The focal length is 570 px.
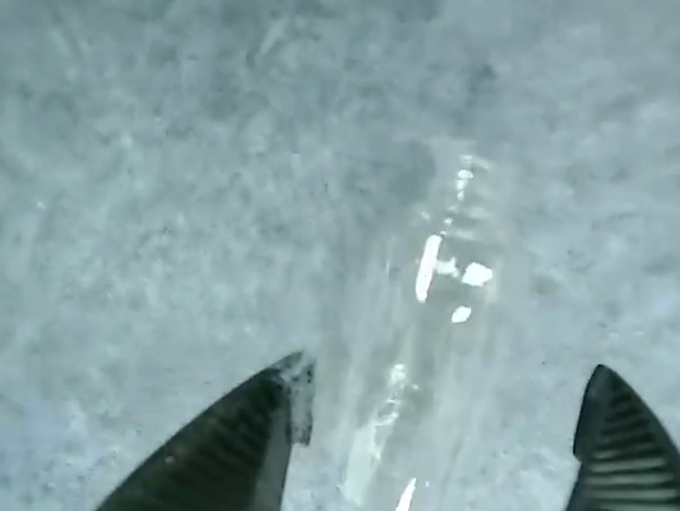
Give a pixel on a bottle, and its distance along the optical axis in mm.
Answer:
(440, 263), 171 mm

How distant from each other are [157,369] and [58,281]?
1.73 inches

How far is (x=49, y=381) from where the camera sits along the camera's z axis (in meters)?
0.213

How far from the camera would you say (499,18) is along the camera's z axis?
0.139m

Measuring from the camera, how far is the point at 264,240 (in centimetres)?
17.5

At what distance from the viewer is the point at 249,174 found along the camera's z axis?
165 mm

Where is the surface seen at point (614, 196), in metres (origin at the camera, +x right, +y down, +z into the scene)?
(0.075, -0.016, 0.155)

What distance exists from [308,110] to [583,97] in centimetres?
7.1

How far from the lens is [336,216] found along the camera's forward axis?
168 mm

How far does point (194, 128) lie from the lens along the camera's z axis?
161 mm

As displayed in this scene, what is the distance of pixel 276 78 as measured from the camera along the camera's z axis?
0.152 m

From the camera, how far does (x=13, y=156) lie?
0.172 metres

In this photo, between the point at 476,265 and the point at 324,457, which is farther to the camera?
the point at 324,457

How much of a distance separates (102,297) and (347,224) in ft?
0.283

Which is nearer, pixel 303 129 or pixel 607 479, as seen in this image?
pixel 607 479

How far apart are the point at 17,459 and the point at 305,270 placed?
5.97 inches

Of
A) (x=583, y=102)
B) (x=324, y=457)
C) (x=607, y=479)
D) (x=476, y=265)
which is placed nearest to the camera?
(x=607, y=479)

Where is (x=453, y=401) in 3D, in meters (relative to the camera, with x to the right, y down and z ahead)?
(0.039, 0.050, 0.195)
